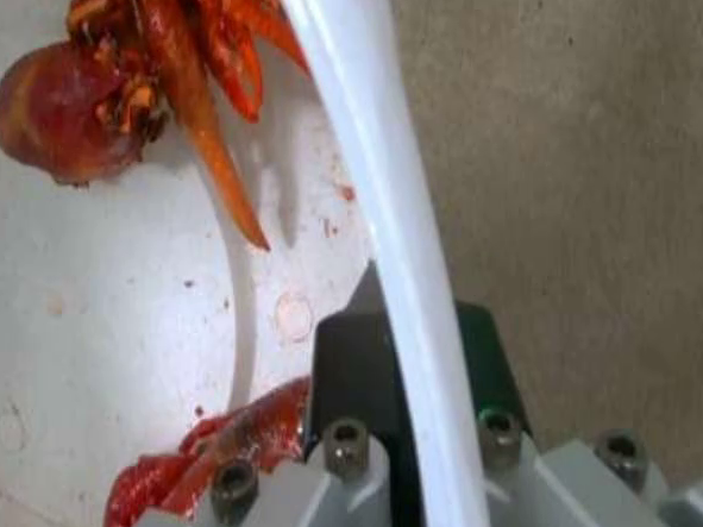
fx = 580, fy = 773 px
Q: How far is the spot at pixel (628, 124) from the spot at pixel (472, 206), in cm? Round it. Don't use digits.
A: twenty centimetres
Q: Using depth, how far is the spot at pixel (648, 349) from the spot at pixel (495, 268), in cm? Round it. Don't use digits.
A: twenty centimetres
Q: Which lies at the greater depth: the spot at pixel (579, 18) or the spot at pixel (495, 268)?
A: the spot at pixel (495, 268)
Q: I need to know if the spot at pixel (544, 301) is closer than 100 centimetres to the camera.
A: yes
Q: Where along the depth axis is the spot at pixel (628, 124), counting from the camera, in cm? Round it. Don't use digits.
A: sixty-seven centimetres
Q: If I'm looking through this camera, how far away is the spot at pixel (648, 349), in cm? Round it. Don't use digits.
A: seventy-three centimetres
